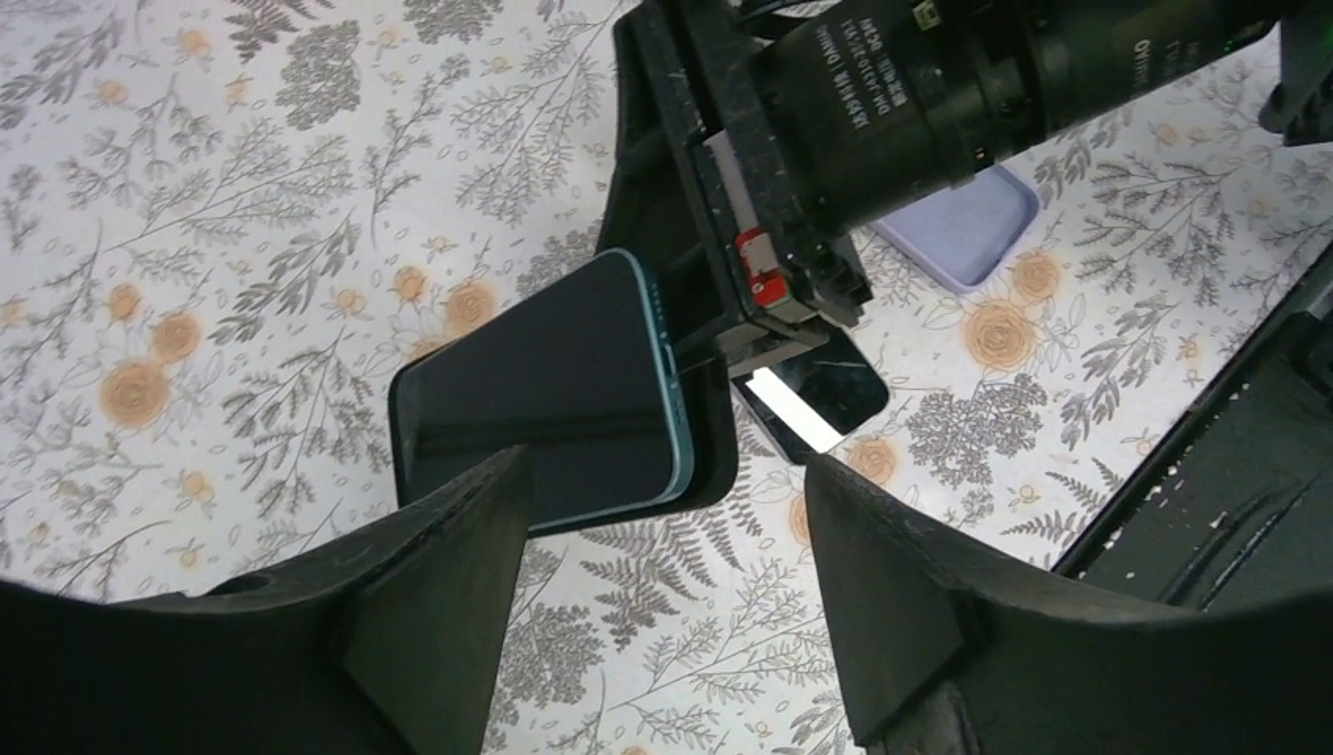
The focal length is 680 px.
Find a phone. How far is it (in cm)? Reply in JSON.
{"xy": [557, 381], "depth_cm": 19.8}
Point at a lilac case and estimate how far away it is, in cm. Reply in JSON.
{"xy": [956, 228], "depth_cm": 39.4}
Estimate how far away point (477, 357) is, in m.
0.22
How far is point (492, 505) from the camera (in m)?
0.13
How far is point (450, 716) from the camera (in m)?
0.10
